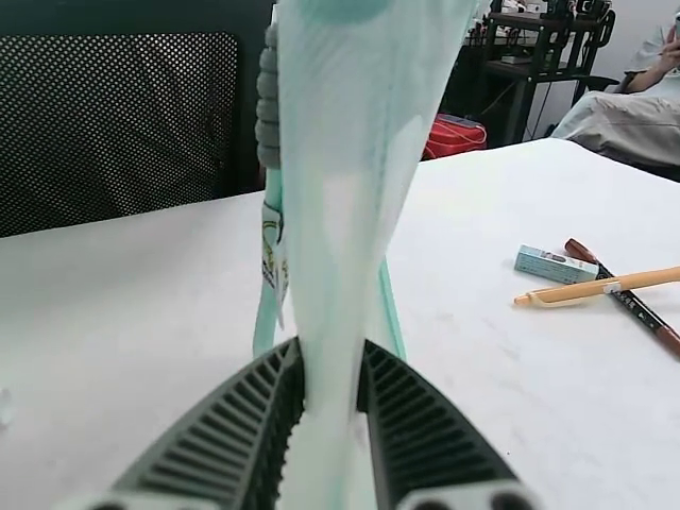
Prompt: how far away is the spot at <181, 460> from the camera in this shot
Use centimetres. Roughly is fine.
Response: 8

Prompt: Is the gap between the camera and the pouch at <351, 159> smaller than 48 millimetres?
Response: no

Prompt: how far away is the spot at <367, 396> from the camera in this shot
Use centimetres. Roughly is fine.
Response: 11

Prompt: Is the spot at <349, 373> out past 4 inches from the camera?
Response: yes

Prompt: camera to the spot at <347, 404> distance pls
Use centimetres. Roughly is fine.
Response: 13

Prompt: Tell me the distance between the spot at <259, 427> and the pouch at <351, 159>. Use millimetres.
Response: 59

